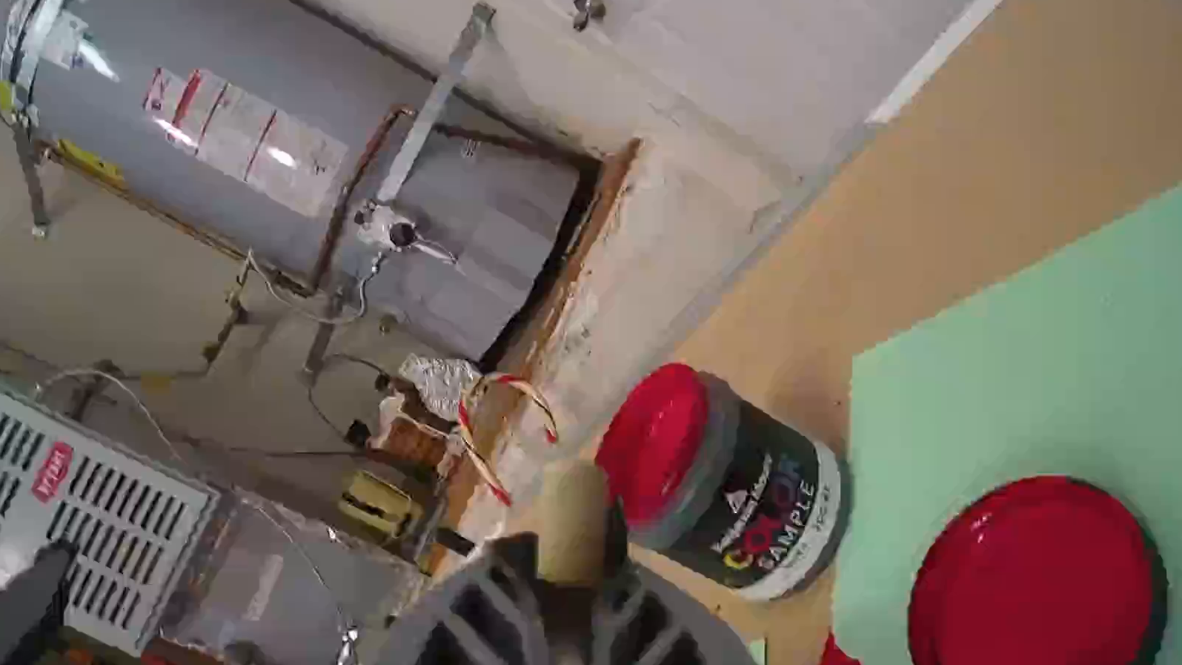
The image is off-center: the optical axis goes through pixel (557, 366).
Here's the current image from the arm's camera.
1. Can you work out the 3D position of the paint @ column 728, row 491 relative to the camera? Please use x right, y down, z forward and give the numbers in centimetres.
(5.9, 4.6, 24.8)
2. Taking the camera as the origin, where is the red lid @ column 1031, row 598? Express it as x, y, z in centimetres along x right, y down, z forward.
(12.8, 6.4, 18.0)
